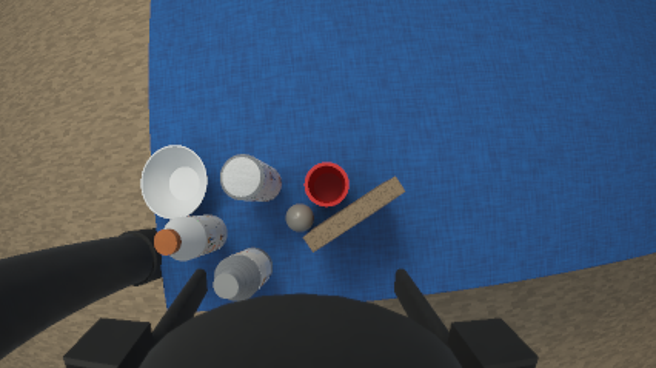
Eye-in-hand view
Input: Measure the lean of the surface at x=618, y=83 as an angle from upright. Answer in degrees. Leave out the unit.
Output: 90
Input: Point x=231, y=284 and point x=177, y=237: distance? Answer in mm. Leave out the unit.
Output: 81
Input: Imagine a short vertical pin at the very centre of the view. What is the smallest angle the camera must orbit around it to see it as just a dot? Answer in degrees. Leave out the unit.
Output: 4
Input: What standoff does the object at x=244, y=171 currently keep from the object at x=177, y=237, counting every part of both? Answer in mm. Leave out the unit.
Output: 59
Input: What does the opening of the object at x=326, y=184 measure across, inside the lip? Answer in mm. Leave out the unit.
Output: 47
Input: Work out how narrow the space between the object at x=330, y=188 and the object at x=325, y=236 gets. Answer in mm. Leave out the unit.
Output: 10
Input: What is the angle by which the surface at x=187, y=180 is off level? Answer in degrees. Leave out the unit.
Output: 0
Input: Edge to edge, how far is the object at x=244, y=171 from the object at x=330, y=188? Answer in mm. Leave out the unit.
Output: 40
